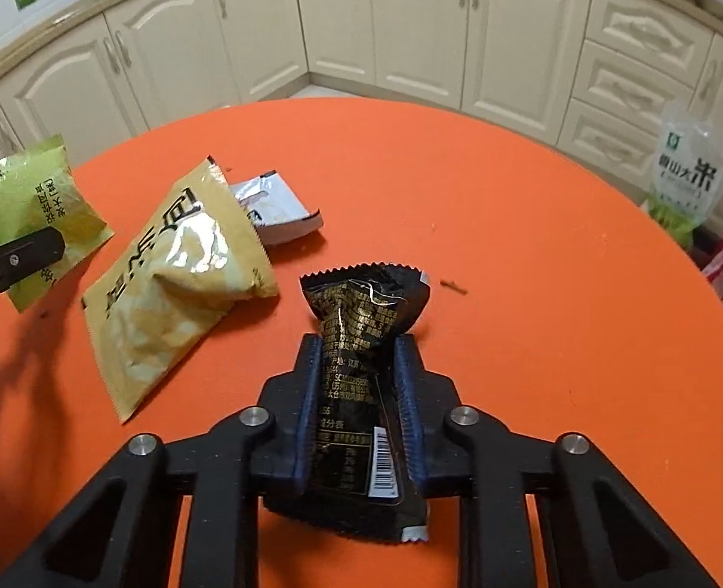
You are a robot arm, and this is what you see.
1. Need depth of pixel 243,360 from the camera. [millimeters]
126 millimetres
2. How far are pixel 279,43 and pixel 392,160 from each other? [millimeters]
1452 millimetres
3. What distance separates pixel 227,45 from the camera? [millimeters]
1039 millimetres
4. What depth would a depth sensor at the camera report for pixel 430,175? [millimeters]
174 millimetres
